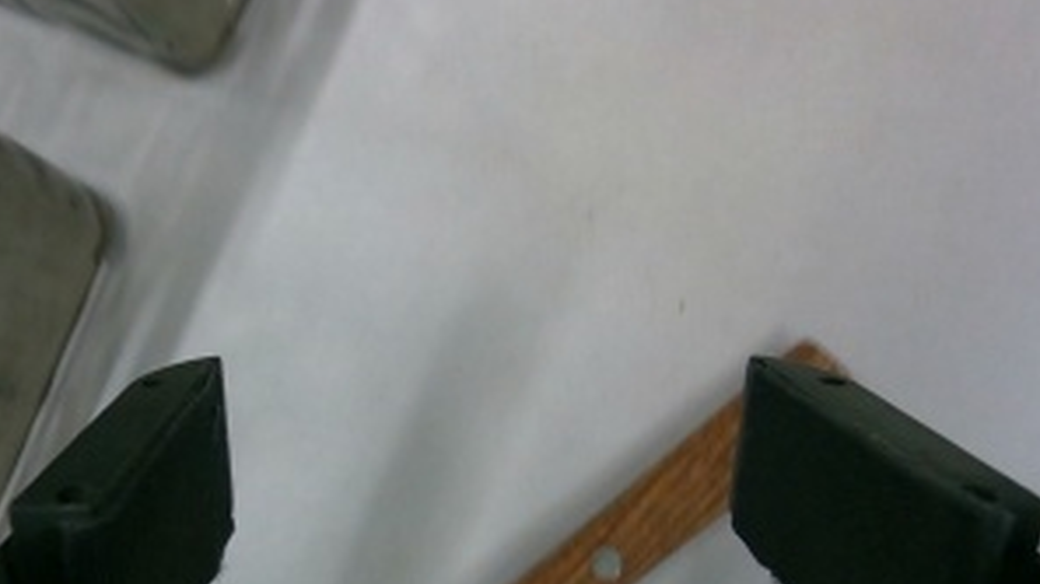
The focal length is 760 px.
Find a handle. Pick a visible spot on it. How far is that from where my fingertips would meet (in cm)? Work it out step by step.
Where the fingertips would meet: at (484, 400), depth ≈ 11.4 cm
Handle: at (674, 498), depth ≈ 14.8 cm
Ahead = object depth − fingertip depth = 14.8 − 11.4 = 3.4 cm
Right of the fingertips ≈ 4.0 cm
Down from the fingertips ≈ 2.2 cm
Straight-line distance = √(ahead² + right² + down²) = √(3.4² + 4.0² + 2.2²) = 5.7 cm
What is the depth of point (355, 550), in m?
0.16
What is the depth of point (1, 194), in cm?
13.2
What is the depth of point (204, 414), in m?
0.09
